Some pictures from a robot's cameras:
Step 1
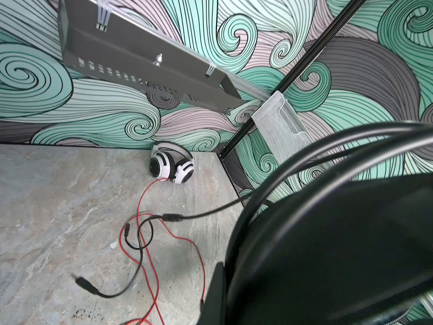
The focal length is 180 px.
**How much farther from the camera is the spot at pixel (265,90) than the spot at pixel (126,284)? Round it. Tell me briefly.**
Close to 13 inches.

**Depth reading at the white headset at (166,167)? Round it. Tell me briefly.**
Roughly 25 inches from the viewpoint.

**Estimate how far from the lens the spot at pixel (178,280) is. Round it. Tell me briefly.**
21 inches.

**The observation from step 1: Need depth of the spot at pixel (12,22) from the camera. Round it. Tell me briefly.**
14 inches or so.

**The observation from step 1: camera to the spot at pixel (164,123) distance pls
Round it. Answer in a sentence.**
It's 28 inches away.

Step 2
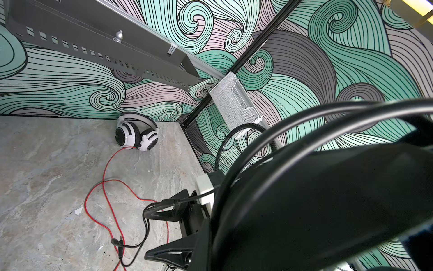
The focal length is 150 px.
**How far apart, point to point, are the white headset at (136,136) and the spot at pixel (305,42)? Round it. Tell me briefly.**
About 31 inches, straight-line.

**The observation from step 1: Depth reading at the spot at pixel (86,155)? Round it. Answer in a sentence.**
It's 23 inches away.

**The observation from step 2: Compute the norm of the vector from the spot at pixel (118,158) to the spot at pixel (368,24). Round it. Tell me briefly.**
Just about 40 inches.

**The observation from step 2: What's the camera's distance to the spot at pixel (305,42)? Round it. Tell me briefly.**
25 inches.

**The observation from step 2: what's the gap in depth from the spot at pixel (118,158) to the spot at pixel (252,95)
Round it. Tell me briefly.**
Roughly 8 inches.

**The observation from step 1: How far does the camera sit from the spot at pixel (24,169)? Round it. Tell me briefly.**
Looks like 19 inches.

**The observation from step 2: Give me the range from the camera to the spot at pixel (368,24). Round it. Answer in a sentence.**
Its depth is about 21 inches.

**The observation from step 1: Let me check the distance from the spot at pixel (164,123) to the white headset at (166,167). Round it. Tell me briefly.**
About 7 inches, straight-line.

